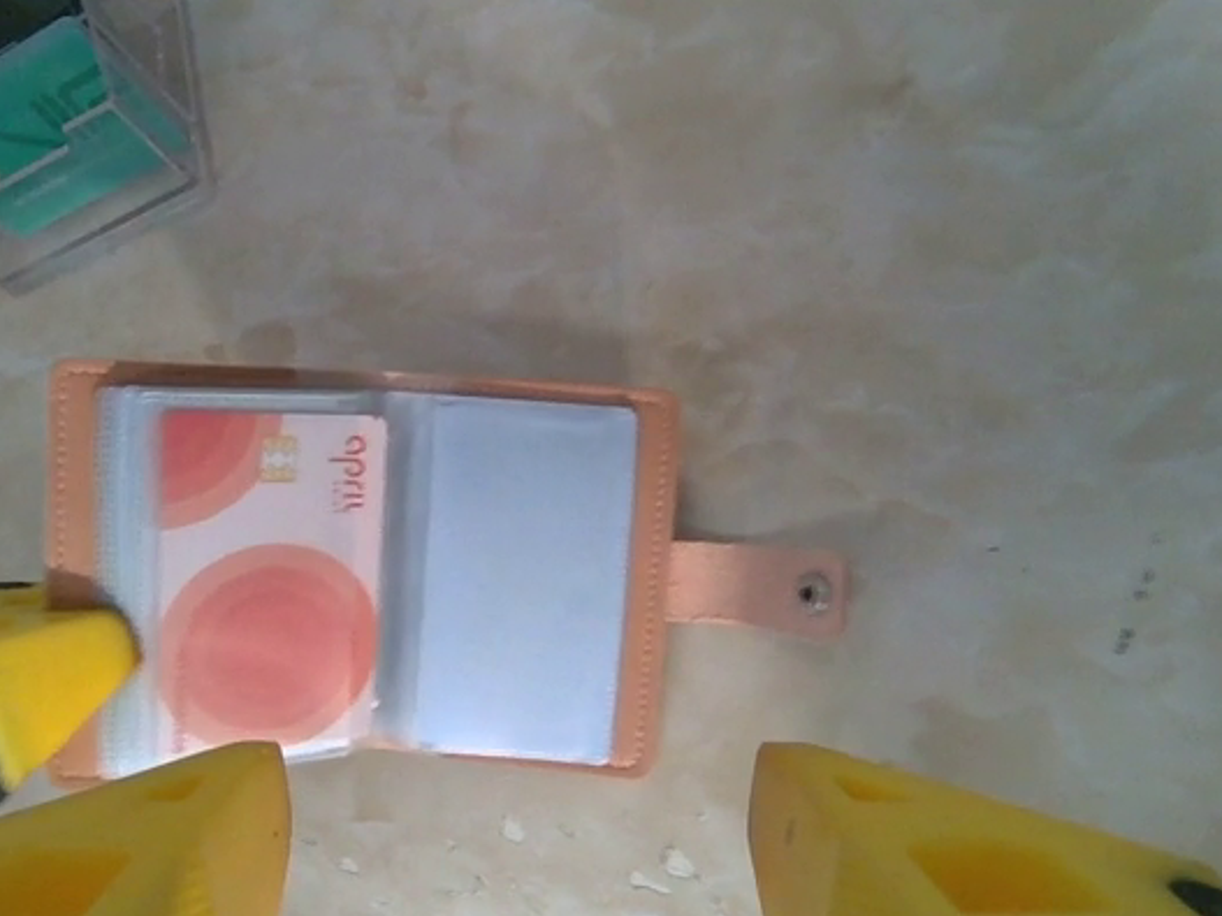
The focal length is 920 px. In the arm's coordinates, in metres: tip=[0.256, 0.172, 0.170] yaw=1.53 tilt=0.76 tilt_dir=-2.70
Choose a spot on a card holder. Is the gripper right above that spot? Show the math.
Card holder: at (515, 562)
Going straight down, the gripper lands at: (764, 695)
Offset right in the picture ~ -0.052 m
Offset up in the picture ~ 0.033 m
Picture right, in the arm's axes = (cos(yaw), sin(yaw)) = (cos(1.53), sin(1.53)) = (0.041, 0.999)
Picture up, in the arm's axes = (-sin(yaw), cos(yaw)) = (-0.999, 0.041)
Move = offset right * picture right + offset up * picture up = -0.052 * (0.041, 0.999) + 0.033 * (-0.999, 0.041) = (-0.035, -0.051) m
Goal = tip + move = (0.256, 0.172) + (-0.035, -0.051) = (0.221, 0.121) m
Distance to move = sqrt((-0.035)**2 + (-0.051)**2) = 0.062 m
Lined up (within 0.02 m)? 0.062 >= 0.02, so no
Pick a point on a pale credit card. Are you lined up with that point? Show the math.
Pale credit card: at (270, 585)
Going straight down, the gripper lands at: (764, 695)
Offset right in the picture ~ -0.103 m
Offset up in the picture ~ 0.027 m
Picture right, in the arm's axes = (cos(yaw), sin(yaw)) = (cos(1.53), sin(1.53)) = (0.041, 0.999)
Picture up, in the arm's axes = (-sin(yaw), cos(yaw)) = (-0.999, 0.041)
Move = offset right * picture right + offset up * picture up = -0.103 * (0.041, 0.999) + 0.027 * (-0.999, 0.041) = (-0.031, -0.102) m
Goal = tip + move = (0.256, 0.172) + (-0.031, -0.102) = (0.225, 0.070) m
Distance to move = sqrt((-0.031)**2 + (-0.102)**2) = 0.107 m
Lined up (within 0.02 m)? 0.107 >= 0.02, so no
